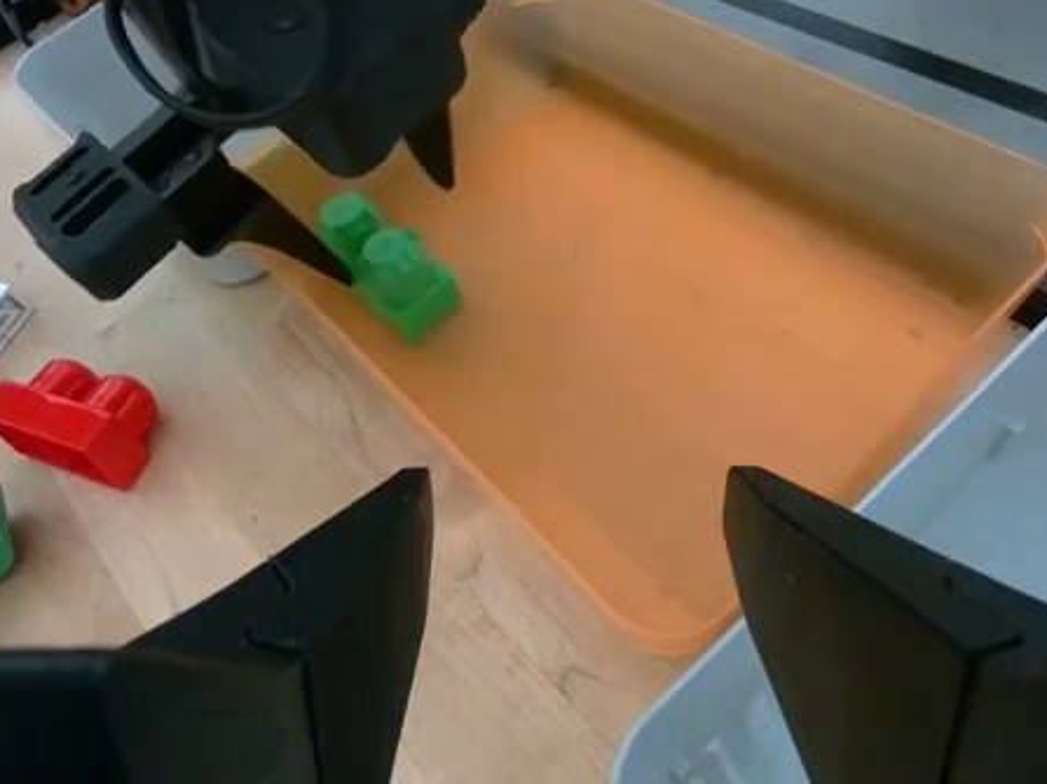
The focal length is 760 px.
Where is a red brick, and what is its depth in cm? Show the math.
Pixel: (69, 417)
Edges: (50, 463), (88, 365)
Size in pixels = √((88 - 50)² + (463 - 365)²) = 105 px
Real size ≈ 4.3 cm
Depth = focal length · real size / size in pixels = 760 · 4.3 / 105 = 31.1 cm
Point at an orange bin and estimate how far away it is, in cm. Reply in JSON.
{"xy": [736, 249], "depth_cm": 30.6}
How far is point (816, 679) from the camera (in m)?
0.080
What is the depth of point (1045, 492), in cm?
23.3
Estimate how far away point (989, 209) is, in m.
0.240
